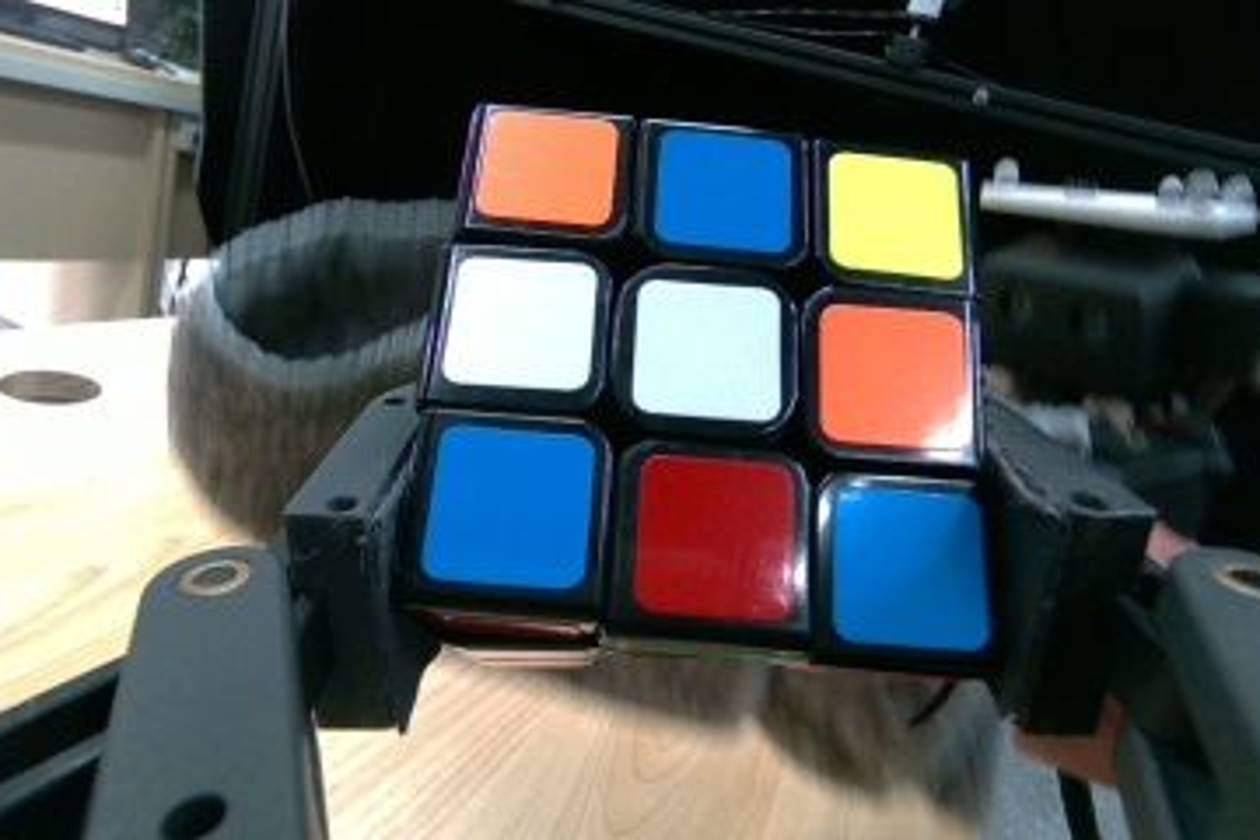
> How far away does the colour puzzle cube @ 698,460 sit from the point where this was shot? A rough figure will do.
9 centimeters or so.
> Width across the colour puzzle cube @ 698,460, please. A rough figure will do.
Approximately 6 centimeters.
